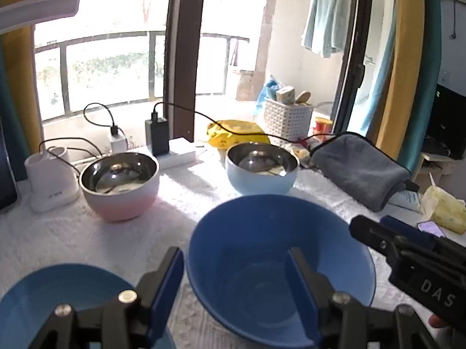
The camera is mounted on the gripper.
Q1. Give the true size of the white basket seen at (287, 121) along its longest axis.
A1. 119mm

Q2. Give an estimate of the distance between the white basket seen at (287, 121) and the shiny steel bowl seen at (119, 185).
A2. 384mm

